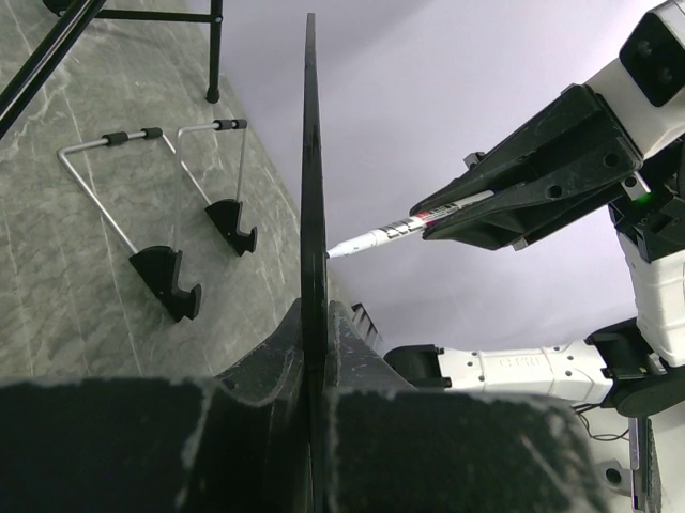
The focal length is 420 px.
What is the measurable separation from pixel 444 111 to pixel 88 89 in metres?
0.521

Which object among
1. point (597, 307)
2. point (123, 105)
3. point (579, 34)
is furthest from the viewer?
point (597, 307)

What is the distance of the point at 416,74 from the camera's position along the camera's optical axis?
2.273 ft

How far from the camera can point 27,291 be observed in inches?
10.64

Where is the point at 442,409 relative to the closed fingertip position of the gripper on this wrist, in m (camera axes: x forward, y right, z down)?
(-0.115, 0.014, -0.005)

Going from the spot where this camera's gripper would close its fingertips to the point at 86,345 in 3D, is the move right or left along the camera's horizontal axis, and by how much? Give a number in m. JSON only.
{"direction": "left", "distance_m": 0.172}

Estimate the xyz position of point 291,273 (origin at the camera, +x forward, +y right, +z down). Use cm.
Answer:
(62.5, -7.3, 2.0)

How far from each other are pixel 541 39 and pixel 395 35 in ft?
0.745

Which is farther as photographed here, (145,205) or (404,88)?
(404,88)

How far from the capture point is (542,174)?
26.7 cm

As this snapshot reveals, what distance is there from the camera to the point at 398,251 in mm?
782

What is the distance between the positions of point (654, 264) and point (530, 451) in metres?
0.430

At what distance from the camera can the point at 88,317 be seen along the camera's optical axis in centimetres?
30.1

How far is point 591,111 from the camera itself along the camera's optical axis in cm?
23.8

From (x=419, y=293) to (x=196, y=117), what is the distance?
48.9 centimetres

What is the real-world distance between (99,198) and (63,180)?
30 mm

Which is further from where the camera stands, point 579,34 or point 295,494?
point 579,34

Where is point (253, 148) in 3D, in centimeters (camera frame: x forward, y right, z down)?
(69.6, -14.6, -18.5)

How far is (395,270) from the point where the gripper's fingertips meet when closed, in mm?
654

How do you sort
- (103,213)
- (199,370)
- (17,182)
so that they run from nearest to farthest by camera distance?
(17,182)
(103,213)
(199,370)

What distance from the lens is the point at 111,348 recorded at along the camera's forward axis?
0.307 m

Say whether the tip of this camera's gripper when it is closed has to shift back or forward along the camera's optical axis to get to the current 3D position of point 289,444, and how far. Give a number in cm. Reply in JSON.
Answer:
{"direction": "back", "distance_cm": 8.5}

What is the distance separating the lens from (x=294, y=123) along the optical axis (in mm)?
752

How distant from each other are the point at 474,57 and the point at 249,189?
41.8 cm

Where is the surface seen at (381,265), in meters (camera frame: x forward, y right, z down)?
(0.796, 0.077, 0.012)

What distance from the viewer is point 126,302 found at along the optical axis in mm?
337

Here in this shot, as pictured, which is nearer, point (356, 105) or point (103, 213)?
point (103, 213)
